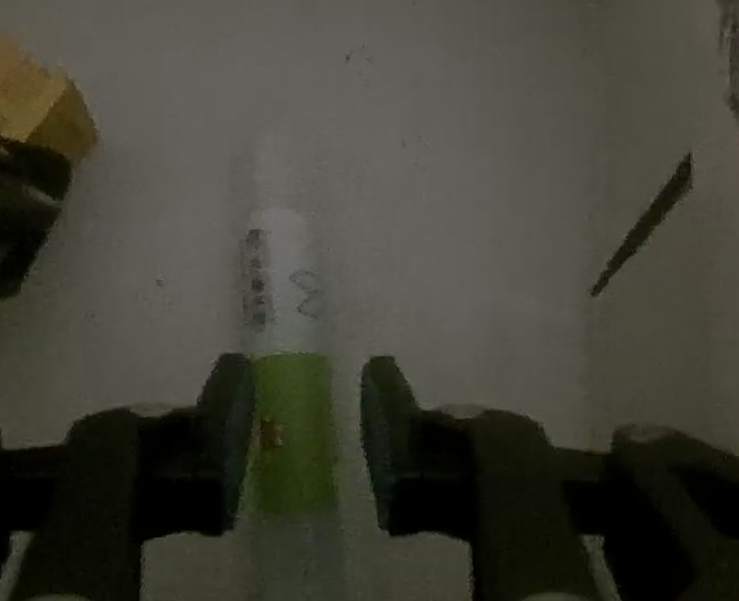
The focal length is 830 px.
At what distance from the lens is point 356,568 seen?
0.603 feet

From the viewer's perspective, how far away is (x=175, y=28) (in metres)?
0.236

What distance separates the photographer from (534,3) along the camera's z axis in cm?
23.7

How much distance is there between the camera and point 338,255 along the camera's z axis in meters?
0.214

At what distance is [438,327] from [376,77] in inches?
2.90

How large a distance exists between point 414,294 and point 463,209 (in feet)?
0.087

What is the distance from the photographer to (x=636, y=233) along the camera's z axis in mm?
172

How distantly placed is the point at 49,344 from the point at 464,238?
0.110m

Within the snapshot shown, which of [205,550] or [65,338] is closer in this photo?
[205,550]

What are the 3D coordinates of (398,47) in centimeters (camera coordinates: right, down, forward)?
(0.9, -7.2, 23.4)

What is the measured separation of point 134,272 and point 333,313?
53 millimetres

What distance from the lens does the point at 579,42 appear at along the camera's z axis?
23.2 centimetres

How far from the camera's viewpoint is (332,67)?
23.2 cm

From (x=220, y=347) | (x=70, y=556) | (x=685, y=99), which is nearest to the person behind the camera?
(x=70, y=556)

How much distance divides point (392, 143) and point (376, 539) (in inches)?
4.07

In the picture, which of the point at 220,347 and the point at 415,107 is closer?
the point at 220,347

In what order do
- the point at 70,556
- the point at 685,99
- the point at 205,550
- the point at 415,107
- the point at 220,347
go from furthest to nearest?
the point at 415,107
the point at 220,347
the point at 205,550
the point at 685,99
the point at 70,556

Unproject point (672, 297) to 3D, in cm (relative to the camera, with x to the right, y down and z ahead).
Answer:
(5.5, 0.1, 14.8)

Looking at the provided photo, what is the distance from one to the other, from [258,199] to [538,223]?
0.240 ft

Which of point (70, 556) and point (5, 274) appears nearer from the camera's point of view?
point (70, 556)

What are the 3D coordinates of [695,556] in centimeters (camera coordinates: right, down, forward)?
(2.9, 2.3, 6.8)

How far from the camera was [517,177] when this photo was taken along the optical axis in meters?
0.222

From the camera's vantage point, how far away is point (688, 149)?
141mm
